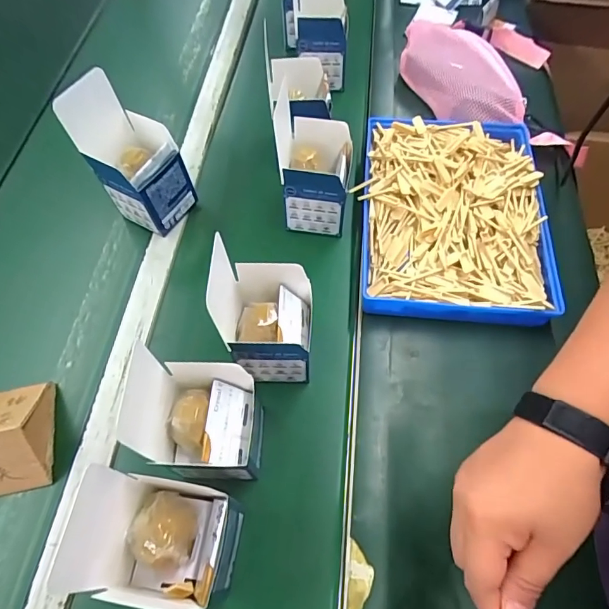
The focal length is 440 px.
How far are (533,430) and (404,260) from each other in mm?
302

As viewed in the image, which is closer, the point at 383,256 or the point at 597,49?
the point at 383,256

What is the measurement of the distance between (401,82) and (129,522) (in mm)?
756

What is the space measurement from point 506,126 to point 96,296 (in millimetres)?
633

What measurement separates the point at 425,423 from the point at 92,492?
0.334 metres

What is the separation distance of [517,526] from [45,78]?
1.445m

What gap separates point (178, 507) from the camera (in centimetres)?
38.4

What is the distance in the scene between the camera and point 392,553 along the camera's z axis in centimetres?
43.4

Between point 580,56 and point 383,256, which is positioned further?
point 580,56

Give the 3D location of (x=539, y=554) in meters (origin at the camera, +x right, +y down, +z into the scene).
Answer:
(0.150, 0.159, 0.284)

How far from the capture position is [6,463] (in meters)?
0.449

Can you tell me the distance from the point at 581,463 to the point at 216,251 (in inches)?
13.09

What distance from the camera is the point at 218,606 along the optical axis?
406 millimetres

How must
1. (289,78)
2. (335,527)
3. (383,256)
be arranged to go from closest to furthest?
(335,527) → (383,256) → (289,78)

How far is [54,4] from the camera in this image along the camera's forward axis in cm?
113.5

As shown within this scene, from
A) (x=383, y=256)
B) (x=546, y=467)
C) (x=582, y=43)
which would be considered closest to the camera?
(x=546, y=467)

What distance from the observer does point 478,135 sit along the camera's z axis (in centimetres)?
62.7

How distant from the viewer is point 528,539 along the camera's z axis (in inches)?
11.23

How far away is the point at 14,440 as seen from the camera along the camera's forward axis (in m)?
0.438

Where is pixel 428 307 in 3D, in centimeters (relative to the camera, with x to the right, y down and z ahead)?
(14.7, 0.4, 52.6)

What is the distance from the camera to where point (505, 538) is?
0.287 metres

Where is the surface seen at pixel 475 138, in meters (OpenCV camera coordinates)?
(0.240, -0.233, 0.624)

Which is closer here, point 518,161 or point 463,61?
point 518,161
